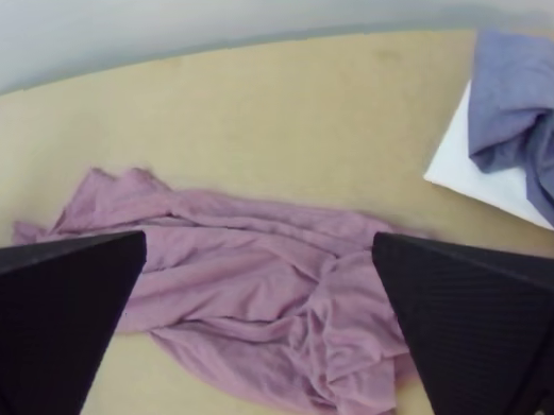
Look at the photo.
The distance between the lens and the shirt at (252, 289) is 0.359 m.
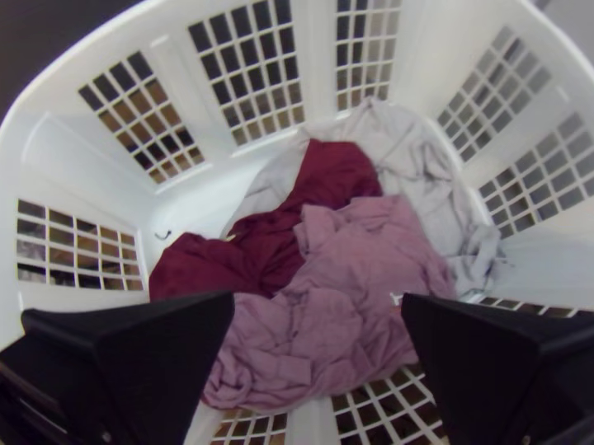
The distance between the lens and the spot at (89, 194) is 0.271 m.
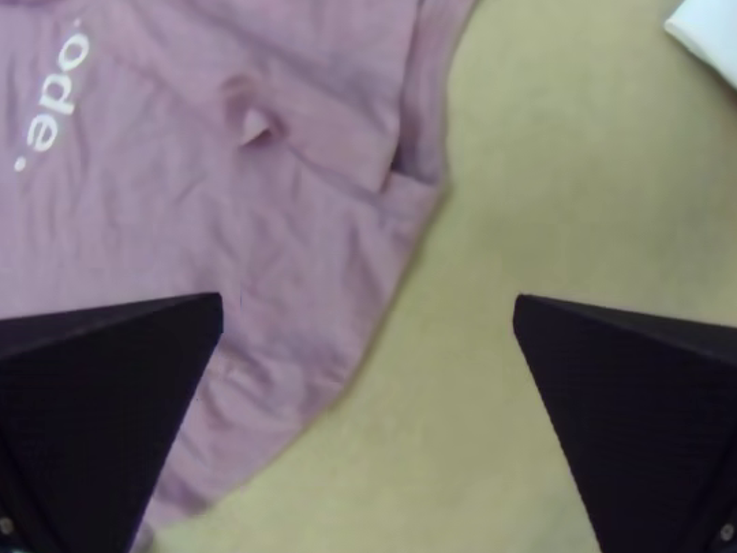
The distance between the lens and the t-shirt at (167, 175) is 0.205 m.
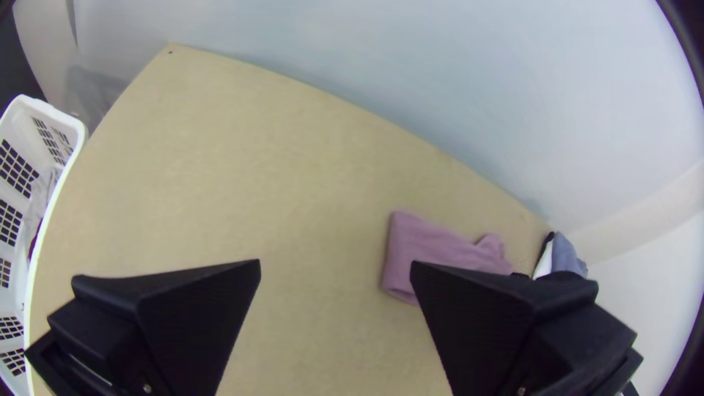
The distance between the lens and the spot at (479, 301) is 0.060 m.
